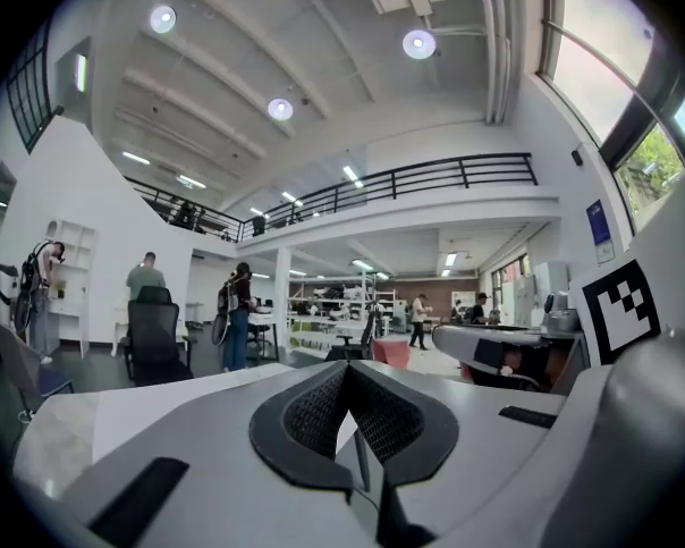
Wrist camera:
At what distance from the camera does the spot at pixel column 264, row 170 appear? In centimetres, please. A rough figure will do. 497
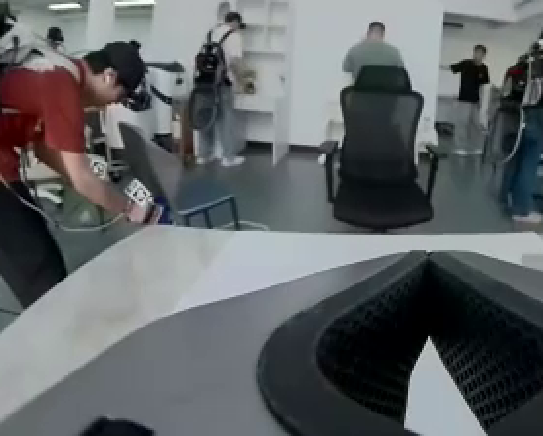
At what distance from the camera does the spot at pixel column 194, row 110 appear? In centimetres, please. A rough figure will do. 334
